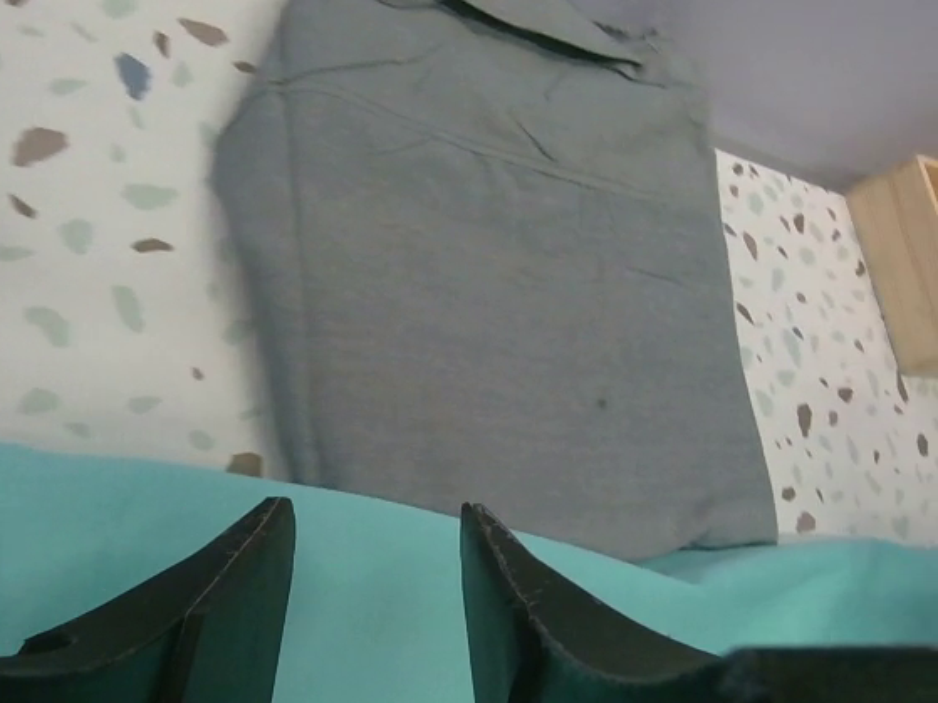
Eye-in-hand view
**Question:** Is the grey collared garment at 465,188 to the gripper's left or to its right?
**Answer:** For the grey collared garment at 465,188, it's right.

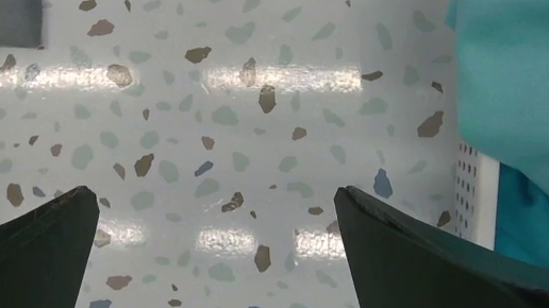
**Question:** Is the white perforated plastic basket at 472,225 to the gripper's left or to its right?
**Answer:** For the white perforated plastic basket at 472,225, it's right.

